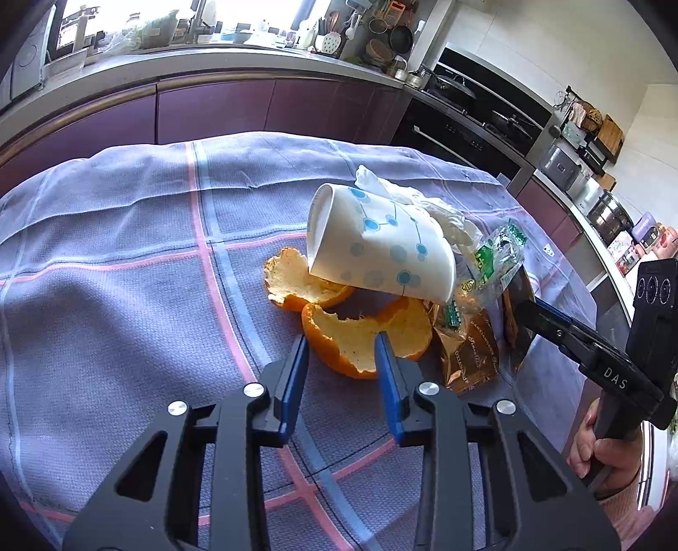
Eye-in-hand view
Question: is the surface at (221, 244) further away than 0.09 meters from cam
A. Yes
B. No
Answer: A. Yes

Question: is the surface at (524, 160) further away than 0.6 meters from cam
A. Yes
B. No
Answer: A. Yes

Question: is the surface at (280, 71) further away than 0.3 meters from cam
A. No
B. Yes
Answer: B. Yes

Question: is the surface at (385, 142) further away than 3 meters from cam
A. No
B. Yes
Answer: A. No

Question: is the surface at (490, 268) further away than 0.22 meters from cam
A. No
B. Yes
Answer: A. No

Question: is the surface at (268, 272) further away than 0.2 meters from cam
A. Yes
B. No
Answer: B. No

